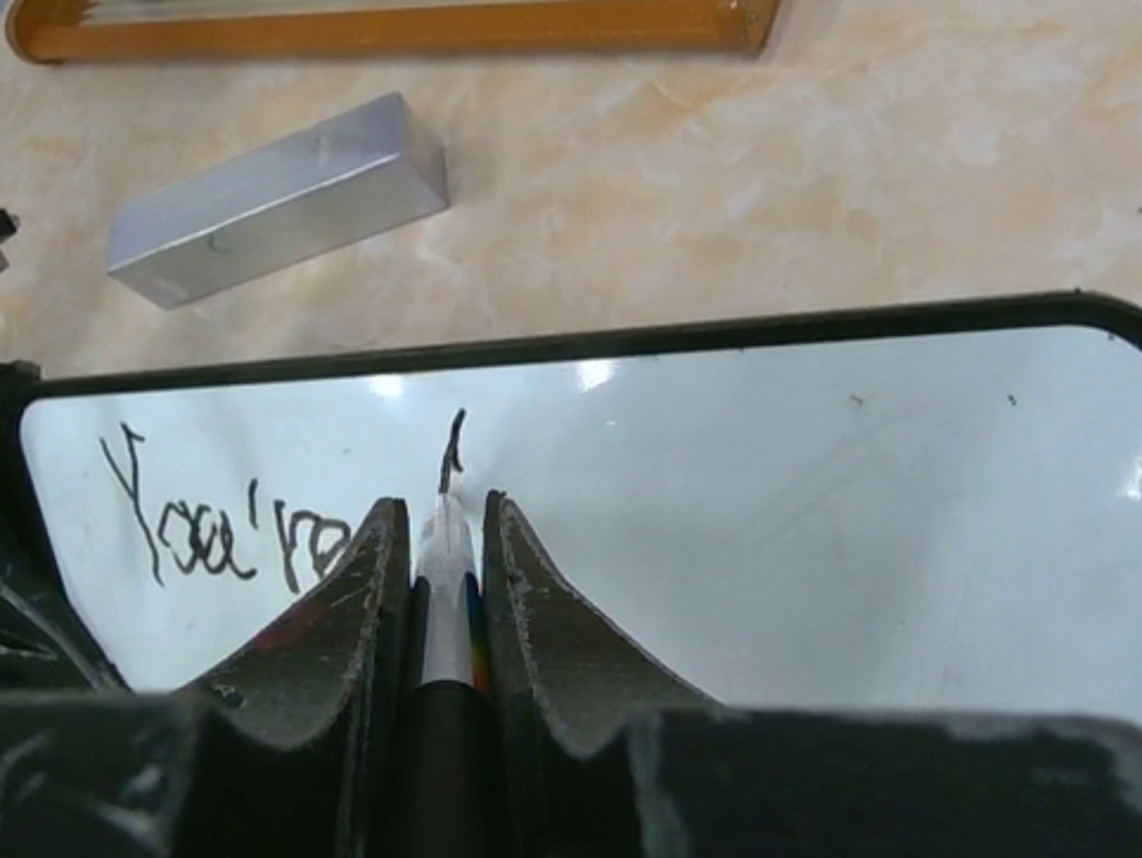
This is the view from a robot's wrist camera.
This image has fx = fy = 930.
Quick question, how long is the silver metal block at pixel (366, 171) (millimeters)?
170 mm
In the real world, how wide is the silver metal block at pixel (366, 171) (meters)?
0.053 m
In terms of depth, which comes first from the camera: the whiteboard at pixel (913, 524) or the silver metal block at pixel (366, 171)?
the whiteboard
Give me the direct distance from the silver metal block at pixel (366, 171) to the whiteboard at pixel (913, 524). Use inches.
11.3 in
